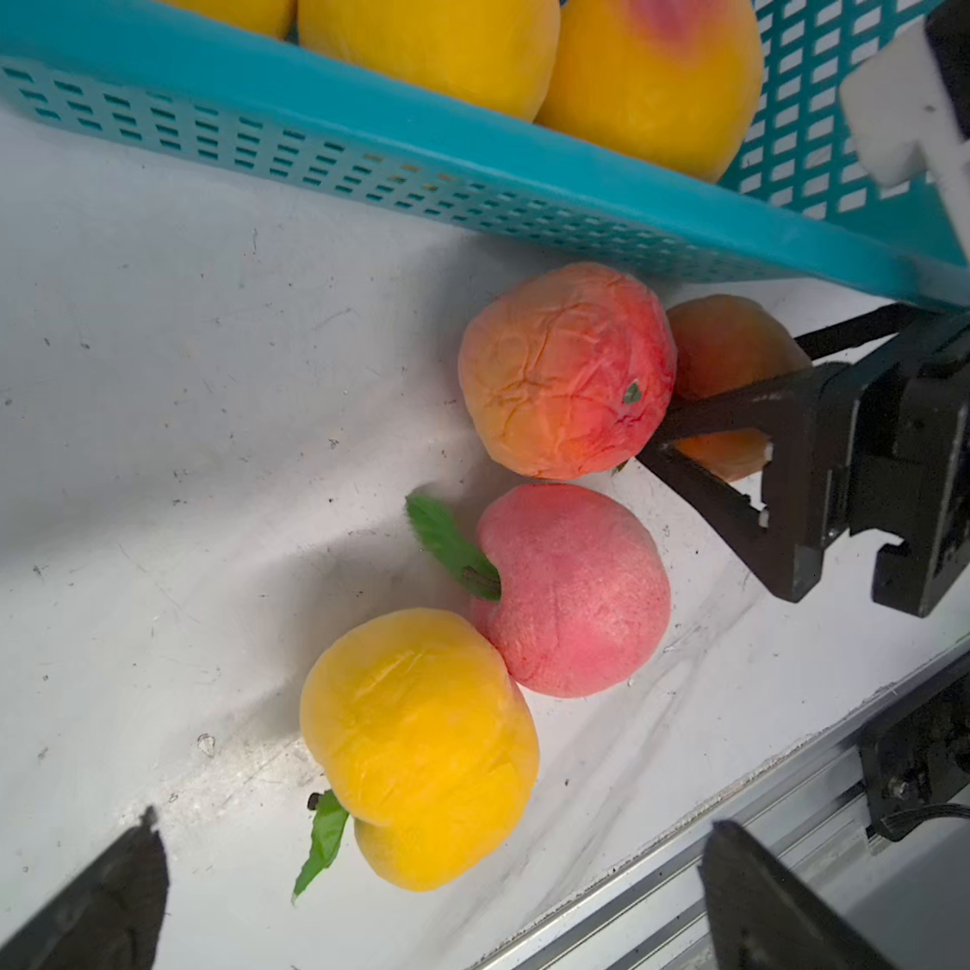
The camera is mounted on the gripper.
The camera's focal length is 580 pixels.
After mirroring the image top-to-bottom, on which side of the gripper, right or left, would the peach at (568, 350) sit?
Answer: Right.
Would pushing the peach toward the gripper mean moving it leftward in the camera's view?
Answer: Yes.
